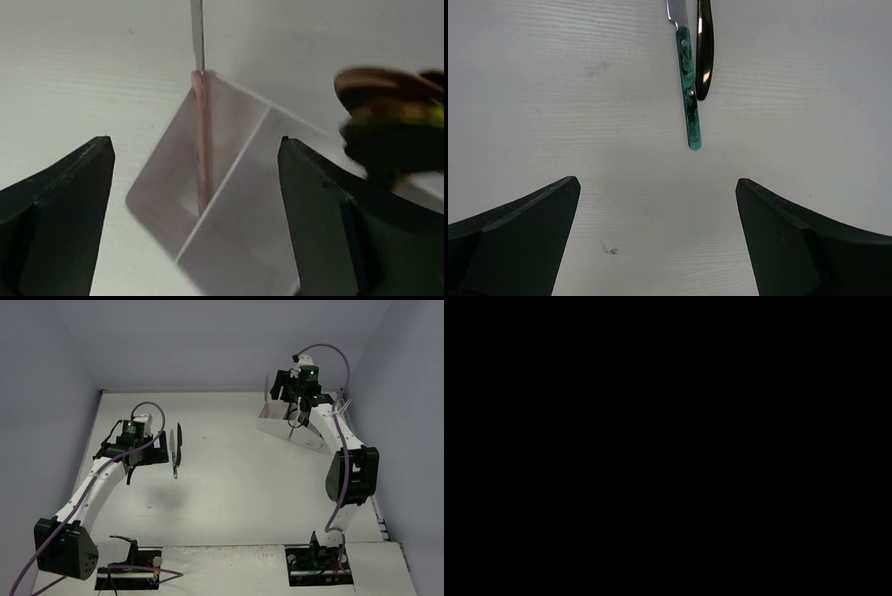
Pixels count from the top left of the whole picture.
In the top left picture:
From the tips of the fingers, how far forward along the approach axis is the pink-handled utensil located at [200, 143]?
2.0 inches

So is the white containers located at [250, 243] left of the fingers, or right of them?
right

